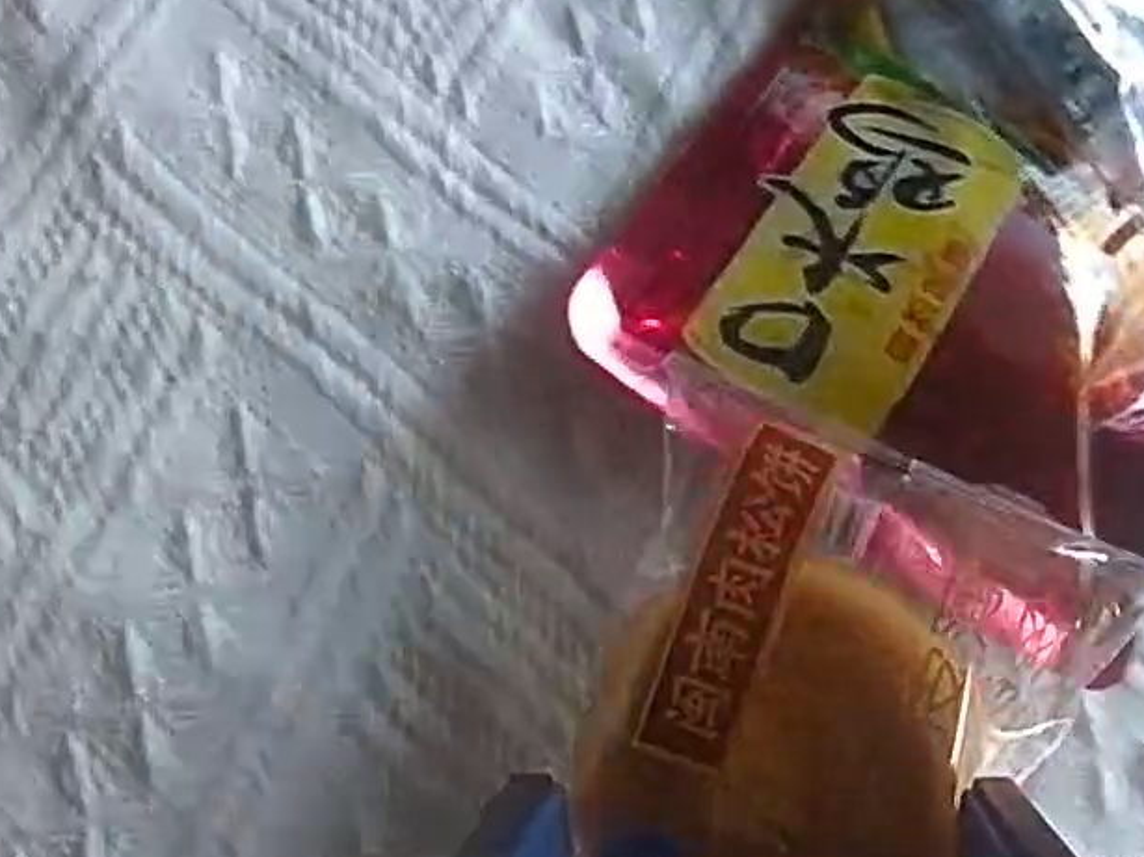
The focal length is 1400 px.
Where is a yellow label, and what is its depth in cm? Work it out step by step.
Pixel: (824, 311)
Edges: (768, 203), (953, 306)
Span in the image = √((953 − 768)² + (306 − 203)²) = 212 px
Actual span ≈ 3.2 cm
Distance = focal length × actual span / span in the image = 1400 × 3.2 / 212 = 21.1 cm
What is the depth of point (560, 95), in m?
0.21
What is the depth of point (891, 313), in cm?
20.4
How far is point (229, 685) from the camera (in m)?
0.18
